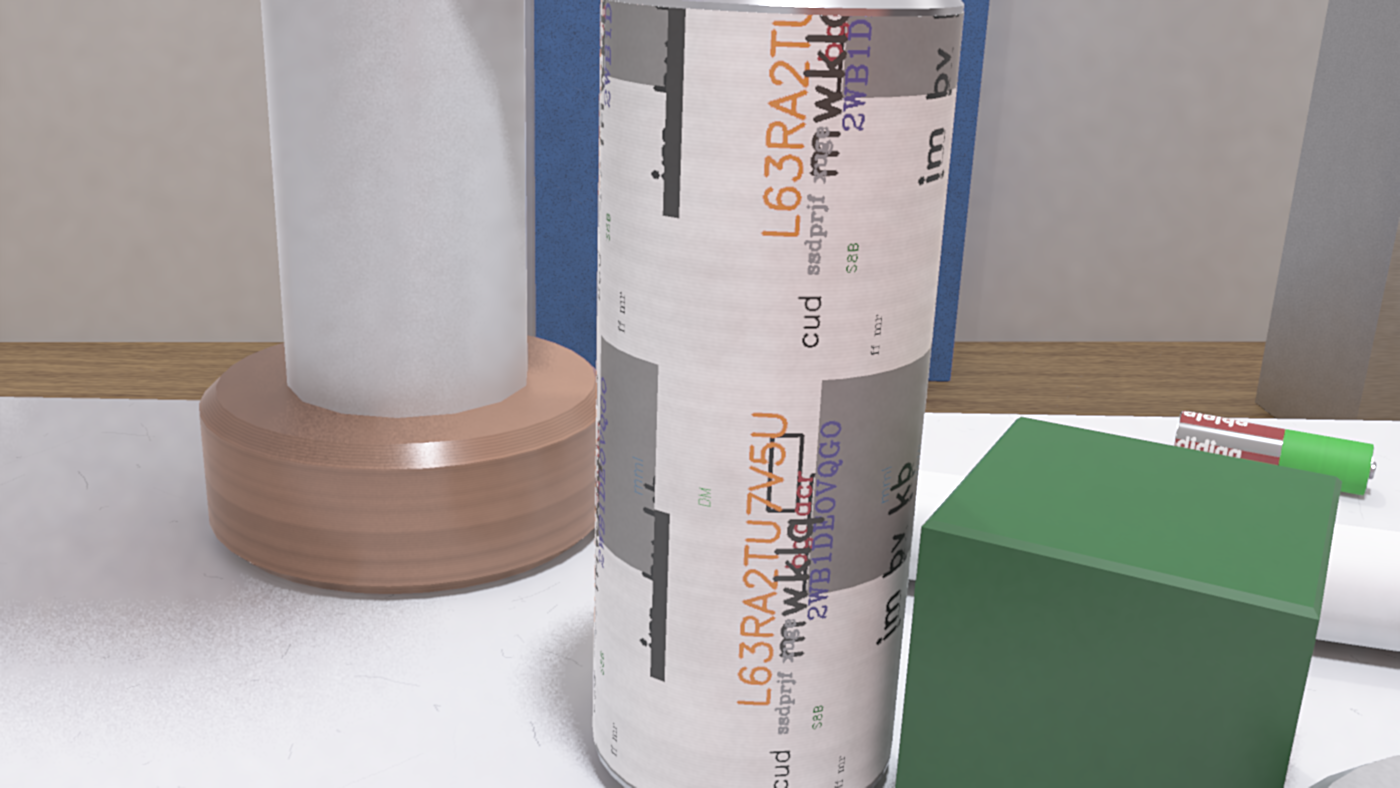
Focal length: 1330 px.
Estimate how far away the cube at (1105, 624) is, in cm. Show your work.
Physical size: about 5.6 cm
Edge pixels: (914, 594), (1311, 658)
Size in pixels = sqrt((1311 - 914)^2 + (658 - 594)^2) = 402 px
Distance = focal length * physical size / size in pixels = 1330 * 5.6 / 402 = 18.5 cm
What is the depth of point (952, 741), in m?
0.210
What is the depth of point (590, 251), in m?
2.313
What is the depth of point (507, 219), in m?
0.296
